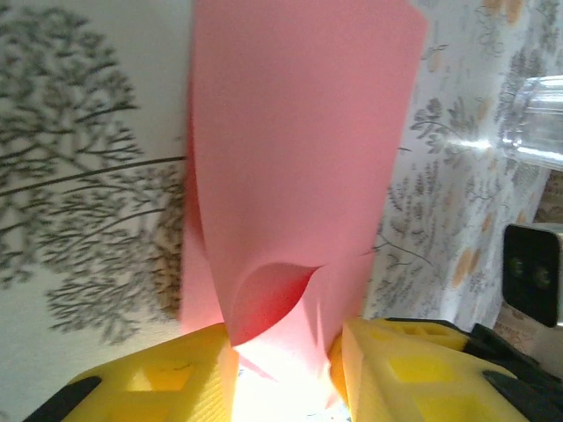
Give the depth of the spot at pixel (314, 272) relative to the camera. I need it in centimetres.
Approx. 13.2 cm.

Give the depth of the spot at pixel (444, 313) relative to the camera. I need it in centimetres.
Approx. 30.4 cm.

Give the depth of the spot at pixel (375, 286) relative to the camera. I need it in centimetres.
Approx. 17.8 cm.

Give the depth of the spot at pixel (62, 282) relative to the camera. I need it in centimetres.
Approx. 6.8 cm.

Give the depth of the spot at pixel (456, 317) relative to the camera. I need it in centimetres.
Approx. 34.7 cm.

Give the depth of the spot at pixel (38, 238) relative to the camera. I need it in centimetres.
Approx. 6.3 cm.

